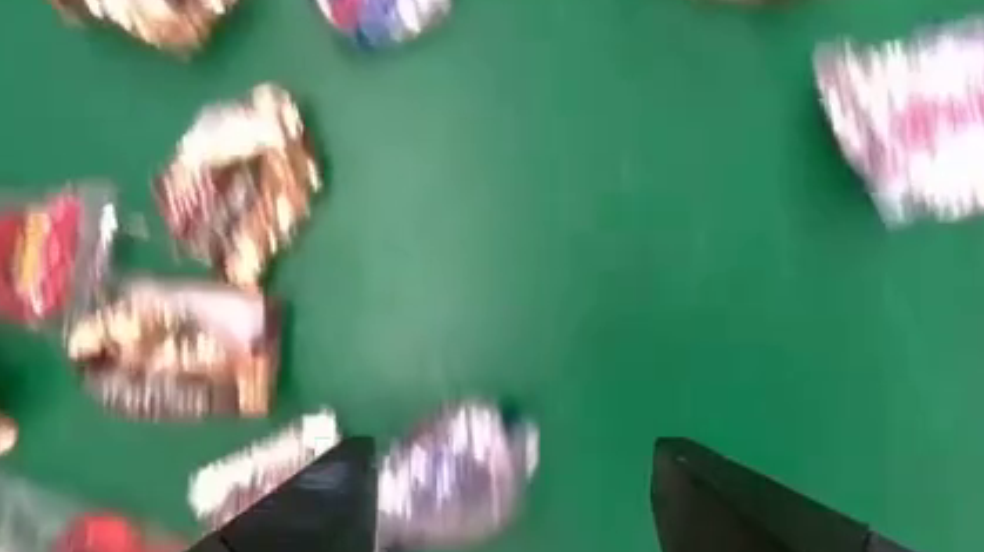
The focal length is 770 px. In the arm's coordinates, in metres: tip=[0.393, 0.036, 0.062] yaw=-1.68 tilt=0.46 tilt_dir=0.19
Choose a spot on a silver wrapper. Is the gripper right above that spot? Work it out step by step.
Silver wrapper: at (959, 104)
Going straight down, the gripper lands at: (550, 455)
Offset right in the image ≈ 0.084 m
Offset up in the image ≈ 0.074 m
Image right, in the arm's axes = (cos(yaw), sin(yaw)) = (cos(-1.68), sin(-1.68)) = (-0.109, -0.994)
Image up, in the arm's axes = (-sin(yaw), cos(yaw)) = (0.994, -0.109)
Move = offset right × image right + offset up × image up = 0.084 × (-0.109, -0.994) + 0.074 × (0.994, -0.109) = (0.064, -0.092) m
Goal = tip + move = (0.393, 0.036) + (0.064, -0.092) = (0.457, -0.056) m
Distance to move = √(0.064² + (-0.092)²) = 0.112 m
Lined up (within 0.02 m)? 0.112 ≥ 0.02, so no
